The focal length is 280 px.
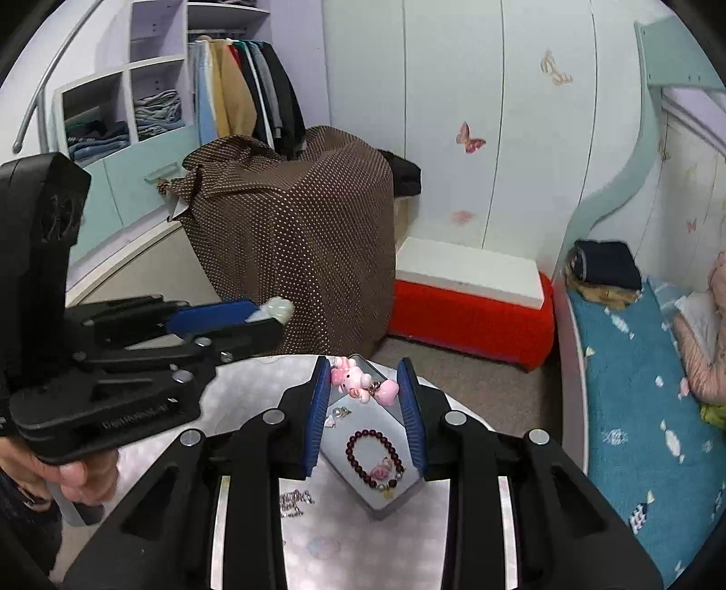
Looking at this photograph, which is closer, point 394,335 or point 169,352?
point 169,352

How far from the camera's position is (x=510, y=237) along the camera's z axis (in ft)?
3.678

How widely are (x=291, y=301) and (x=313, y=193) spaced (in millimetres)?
266

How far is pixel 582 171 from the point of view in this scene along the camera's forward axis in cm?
79.1

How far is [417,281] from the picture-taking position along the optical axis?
1088 mm

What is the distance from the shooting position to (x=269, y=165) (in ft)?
2.563

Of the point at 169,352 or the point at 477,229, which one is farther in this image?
the point at 477,229

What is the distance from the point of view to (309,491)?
0.757 ft

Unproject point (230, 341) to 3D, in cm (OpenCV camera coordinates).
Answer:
(-6.1, 2.1, 11.9)

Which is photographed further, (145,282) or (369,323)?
(369,323)

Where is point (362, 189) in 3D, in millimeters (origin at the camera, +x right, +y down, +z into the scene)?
(-1, -295, 742)

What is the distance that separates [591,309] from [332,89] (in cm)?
139.7

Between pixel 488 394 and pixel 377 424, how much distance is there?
941mm

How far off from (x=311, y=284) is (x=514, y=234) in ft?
3.128

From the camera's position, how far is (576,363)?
67.6 cm

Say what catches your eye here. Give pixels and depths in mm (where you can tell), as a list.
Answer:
- red bench (468, 309): 1016 mm
- pink charm (363, 381): 122 mm
- dark red bead bracelet (375, 459)
- brown draped chair (295, 236): 594 mm

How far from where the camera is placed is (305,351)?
0.770m

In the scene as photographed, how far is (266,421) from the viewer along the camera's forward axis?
0.074 meters
